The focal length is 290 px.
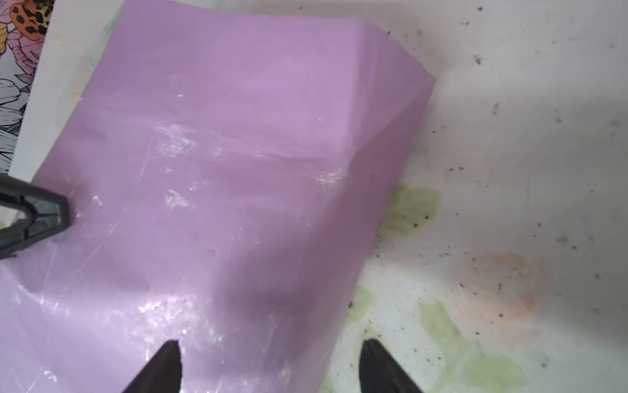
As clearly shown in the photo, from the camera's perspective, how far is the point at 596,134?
0.165 meters

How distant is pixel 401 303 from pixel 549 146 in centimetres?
11.0

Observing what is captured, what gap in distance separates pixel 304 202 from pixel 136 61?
0.366 feet

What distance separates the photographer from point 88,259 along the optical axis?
11.8 cm

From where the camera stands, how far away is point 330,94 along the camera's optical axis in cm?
12.5

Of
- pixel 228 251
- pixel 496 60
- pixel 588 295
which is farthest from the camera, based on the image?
pixel 496 60

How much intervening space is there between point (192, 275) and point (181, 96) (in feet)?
0.259

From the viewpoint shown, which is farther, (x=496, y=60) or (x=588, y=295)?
(x=496, y=60)

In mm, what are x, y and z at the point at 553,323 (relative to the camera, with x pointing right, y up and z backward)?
(113, -57, -160)

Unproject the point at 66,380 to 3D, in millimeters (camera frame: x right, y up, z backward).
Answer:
(-122, -84, -125)

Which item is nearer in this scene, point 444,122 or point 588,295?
point 588,295

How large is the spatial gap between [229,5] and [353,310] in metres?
0.276

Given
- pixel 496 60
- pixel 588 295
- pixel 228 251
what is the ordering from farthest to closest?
pixel 496 60 → pixel 588 295 → pixel 228 251

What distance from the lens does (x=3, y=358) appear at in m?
0.127

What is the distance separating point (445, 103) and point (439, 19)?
5.4 centimetres

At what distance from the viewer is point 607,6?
0.561 ft

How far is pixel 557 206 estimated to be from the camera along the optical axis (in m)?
0.166

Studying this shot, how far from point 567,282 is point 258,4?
0.283m

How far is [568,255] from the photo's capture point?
0.162 meters

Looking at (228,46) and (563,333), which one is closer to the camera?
(228,46)

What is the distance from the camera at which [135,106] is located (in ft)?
0.424

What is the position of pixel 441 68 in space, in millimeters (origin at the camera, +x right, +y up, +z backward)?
(77, 75, -194)

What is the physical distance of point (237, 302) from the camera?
11.8 centimetres
